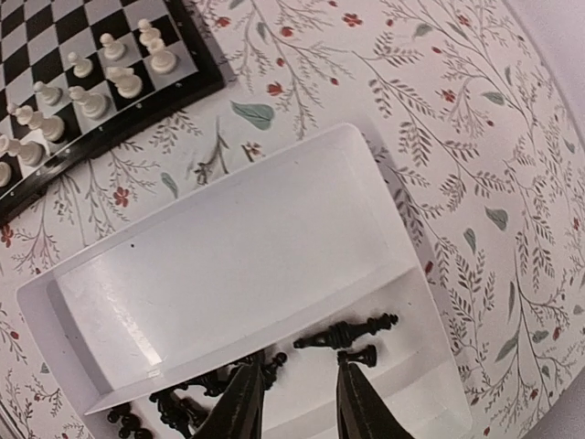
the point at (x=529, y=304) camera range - 242 mm
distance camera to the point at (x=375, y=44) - 232 mm
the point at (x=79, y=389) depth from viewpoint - 171 mm
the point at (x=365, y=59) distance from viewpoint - 230 mm
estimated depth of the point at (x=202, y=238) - 207 mm
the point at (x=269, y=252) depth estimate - 212 mm
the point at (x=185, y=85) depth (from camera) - 195 mm
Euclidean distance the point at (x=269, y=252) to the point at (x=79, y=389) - 183 mm
